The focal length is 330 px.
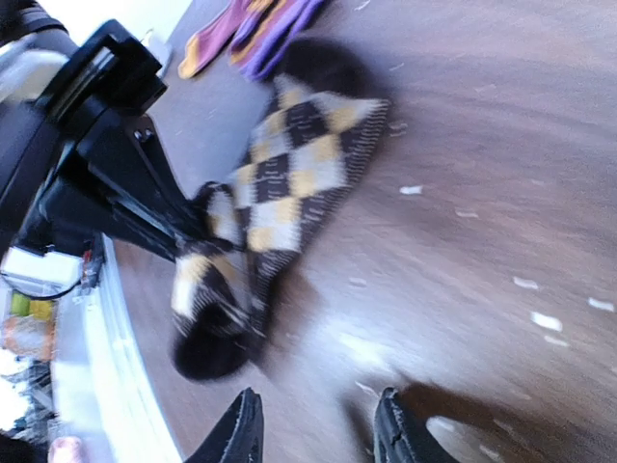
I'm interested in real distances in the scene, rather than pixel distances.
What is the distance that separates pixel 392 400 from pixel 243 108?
195mm

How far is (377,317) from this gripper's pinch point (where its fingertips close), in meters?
0.035

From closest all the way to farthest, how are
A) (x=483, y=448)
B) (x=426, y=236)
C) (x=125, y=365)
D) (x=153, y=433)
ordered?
(x=483, y=448)
(x=426, y=236)
(x=153, y=433)
(x=125, y=365)

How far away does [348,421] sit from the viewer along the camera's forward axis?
10.3cm

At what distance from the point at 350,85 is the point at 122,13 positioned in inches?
23.29

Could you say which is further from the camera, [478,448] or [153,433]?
[153,433]

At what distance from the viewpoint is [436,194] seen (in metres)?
0.104

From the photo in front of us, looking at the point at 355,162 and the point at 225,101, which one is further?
the point at 225,101

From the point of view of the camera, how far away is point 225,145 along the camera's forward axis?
8.34 inches

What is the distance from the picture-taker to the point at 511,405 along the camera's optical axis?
0.230 ft

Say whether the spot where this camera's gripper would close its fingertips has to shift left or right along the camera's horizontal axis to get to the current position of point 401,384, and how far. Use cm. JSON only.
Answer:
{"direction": "right", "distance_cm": 2.7}

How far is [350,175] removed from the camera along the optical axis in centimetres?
12.9

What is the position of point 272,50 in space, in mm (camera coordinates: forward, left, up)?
(182, 25, 111)

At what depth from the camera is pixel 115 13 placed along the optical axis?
0.440 m

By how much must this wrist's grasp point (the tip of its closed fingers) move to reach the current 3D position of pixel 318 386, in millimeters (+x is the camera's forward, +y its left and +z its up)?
(23, 0, -5)

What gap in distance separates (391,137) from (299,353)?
0.093 meters

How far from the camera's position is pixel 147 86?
135 millimetres

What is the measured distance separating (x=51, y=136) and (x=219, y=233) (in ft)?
0.295

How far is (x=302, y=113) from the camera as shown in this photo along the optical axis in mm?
153

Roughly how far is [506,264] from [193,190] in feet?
0.678

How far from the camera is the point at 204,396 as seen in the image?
0.529 feet

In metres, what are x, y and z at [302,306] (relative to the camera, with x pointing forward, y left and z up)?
(0.131, 0.005, -0.031)

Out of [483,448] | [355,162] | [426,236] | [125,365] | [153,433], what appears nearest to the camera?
[483,448]

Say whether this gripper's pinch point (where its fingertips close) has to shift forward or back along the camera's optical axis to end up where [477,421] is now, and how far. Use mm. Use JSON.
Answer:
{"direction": "back", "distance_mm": 17}

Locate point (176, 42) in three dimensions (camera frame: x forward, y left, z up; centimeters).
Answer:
(44.5, 22.4, 30.5)

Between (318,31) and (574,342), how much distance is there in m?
0.199

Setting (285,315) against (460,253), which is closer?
(460,253)
